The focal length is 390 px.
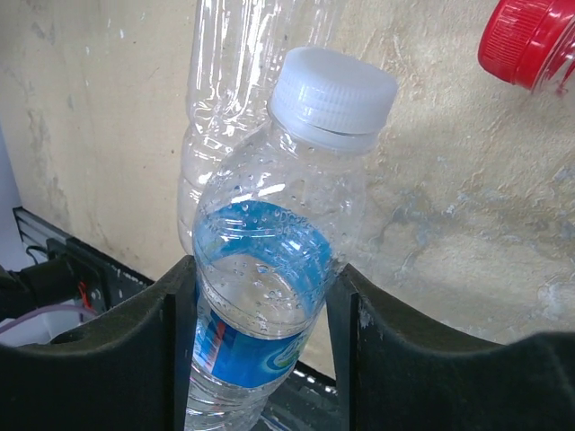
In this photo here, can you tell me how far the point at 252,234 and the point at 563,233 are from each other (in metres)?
0.116

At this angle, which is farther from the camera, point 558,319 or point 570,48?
point 558,319

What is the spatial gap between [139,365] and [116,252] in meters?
0.405

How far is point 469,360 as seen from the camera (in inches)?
1.76

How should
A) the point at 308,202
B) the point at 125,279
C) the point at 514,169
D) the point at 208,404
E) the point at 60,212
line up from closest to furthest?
the point at 308,202 < the point at 514,169 < the point at 208,404 < the point at 125,279 < the point at 60,212

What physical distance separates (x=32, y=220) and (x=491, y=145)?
721 mm

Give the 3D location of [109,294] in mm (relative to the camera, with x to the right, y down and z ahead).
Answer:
(-227, 101, 479)

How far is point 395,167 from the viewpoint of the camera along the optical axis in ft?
0.602

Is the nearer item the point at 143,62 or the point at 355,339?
the point at 355,339

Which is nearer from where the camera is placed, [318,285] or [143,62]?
[318,285]

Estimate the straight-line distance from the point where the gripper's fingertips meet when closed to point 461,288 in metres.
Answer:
0.094

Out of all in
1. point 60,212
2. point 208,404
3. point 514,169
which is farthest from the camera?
point 60,212

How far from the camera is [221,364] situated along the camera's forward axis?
0.137 m

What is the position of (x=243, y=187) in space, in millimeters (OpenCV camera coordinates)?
(-14, -9, 121)

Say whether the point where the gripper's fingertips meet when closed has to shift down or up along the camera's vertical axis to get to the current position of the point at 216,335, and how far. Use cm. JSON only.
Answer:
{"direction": "down", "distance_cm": 2.3}

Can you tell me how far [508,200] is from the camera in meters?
0.156

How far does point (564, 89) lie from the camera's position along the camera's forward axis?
0.443 feet

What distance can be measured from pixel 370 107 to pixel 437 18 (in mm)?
86

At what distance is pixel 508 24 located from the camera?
0.102m

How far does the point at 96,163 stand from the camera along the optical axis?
1.351 ft

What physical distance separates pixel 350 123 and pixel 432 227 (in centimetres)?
10.0

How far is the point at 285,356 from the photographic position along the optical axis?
0.444 feet

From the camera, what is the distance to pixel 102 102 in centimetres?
36.2

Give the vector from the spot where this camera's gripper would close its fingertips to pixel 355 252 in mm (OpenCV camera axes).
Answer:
(46, 2, 63)

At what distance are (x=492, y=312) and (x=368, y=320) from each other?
0.373 feet

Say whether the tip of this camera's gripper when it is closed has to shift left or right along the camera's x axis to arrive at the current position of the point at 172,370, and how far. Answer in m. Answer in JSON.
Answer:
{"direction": "left", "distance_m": 0.020}

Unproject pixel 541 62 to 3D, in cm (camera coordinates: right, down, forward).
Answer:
(6.4, -3.9, 10.1)
